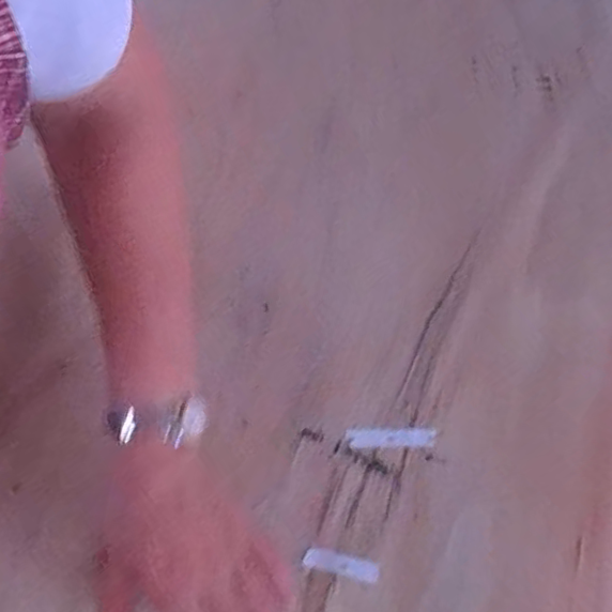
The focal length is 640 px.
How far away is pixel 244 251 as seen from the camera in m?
0.547

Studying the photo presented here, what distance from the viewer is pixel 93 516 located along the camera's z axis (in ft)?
1.521

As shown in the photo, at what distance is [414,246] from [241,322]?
0.169 metres

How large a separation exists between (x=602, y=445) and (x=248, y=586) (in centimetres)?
29.8

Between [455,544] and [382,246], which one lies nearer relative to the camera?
[455,544]

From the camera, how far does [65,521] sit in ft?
1.524

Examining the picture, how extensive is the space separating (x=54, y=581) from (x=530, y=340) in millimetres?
411

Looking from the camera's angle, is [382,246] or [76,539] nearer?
[76,539]

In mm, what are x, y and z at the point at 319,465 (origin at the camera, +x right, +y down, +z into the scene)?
(10, 125, 500)

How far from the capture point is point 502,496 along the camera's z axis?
50.1 cm

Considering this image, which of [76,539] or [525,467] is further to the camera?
[525,467]

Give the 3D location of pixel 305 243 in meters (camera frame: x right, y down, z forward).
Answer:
(0.000, -0.055, 0.560)

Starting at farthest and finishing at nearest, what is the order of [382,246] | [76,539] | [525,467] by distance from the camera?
[382,246] → [525,467] → [76,539]

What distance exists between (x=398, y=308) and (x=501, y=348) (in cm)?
9.0

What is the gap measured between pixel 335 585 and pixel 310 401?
0.137 meters

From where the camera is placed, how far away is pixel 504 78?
2.091ft

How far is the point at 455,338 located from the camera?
20.92 inches

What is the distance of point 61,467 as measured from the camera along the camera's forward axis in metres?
0.473

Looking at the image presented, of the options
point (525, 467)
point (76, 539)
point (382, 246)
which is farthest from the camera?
point (382, 246)

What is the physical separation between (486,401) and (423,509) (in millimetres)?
100

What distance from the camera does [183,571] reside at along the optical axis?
392 millimetres

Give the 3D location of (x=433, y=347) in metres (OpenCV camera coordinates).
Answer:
(0.107, 0.034, 0.533)

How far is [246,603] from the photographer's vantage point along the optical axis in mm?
397
